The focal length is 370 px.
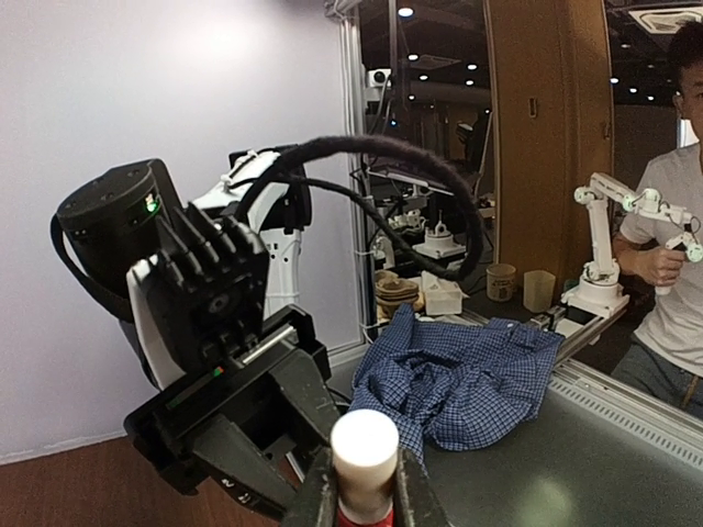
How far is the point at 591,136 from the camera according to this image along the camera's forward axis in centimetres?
218.0

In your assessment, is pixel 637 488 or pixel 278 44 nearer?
pixel 637 488

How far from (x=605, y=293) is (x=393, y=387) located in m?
0.63

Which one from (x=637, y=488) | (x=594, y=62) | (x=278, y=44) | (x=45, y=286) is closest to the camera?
(x=637, y=488)

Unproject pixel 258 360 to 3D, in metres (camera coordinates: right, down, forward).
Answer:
(-0.044, 0.036, 0.150)

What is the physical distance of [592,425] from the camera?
0.50m

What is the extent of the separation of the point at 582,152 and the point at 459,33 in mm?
2409

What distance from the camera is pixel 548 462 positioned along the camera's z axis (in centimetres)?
45.1

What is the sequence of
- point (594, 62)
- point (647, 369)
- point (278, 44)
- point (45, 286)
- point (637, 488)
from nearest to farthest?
1. point (637, 488)
2. point (45, 286)
3. point (278, 44)
4. point (647, 369)
5. point (594, 62)

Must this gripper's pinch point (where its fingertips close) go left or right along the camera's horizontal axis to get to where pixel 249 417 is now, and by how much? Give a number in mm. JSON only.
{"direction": "left", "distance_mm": 49}

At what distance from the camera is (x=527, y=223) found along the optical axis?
100.76 inches

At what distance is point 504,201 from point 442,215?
1.62 m

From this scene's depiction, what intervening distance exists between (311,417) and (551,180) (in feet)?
8.65

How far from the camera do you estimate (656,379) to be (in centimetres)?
68.7

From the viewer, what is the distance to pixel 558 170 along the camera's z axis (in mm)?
2222

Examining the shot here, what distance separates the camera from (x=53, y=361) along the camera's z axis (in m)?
0.50

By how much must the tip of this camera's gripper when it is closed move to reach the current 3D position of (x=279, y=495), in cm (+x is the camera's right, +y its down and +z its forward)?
(-3.0, 2.6, 2.1)

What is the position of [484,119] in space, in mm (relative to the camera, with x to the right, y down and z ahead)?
(1128, -1422, 3061)

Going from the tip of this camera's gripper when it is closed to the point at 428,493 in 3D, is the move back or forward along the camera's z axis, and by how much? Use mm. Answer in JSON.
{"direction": "back", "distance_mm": 23}

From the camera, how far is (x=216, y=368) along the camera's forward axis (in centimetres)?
14.6

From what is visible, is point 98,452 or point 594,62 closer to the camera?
point 98,452

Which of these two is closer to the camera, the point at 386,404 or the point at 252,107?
the point at 386,404

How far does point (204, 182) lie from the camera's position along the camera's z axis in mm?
586

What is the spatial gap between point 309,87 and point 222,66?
168 mm

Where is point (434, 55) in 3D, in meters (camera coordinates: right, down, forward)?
(0.824, -2.479, 3.640)

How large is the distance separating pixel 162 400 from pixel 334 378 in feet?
2.01

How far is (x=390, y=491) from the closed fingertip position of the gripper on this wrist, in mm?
14
